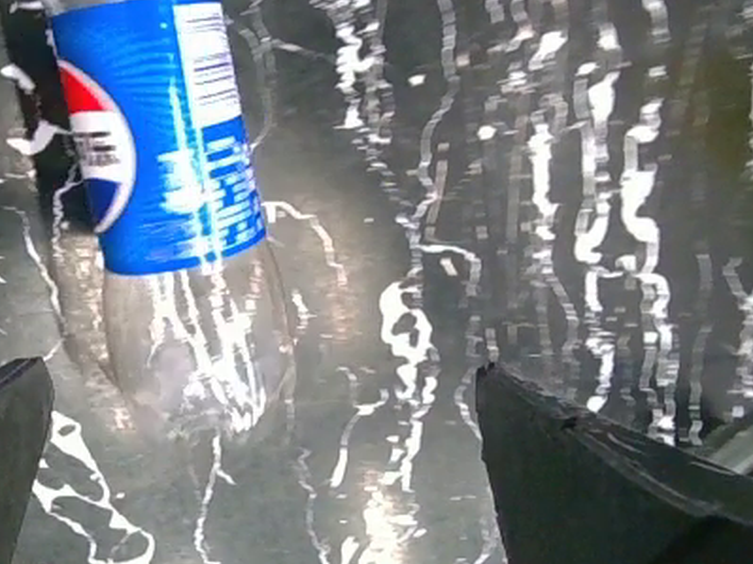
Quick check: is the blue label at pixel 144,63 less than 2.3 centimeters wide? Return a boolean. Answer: false
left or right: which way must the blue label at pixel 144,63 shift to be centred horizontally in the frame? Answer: right
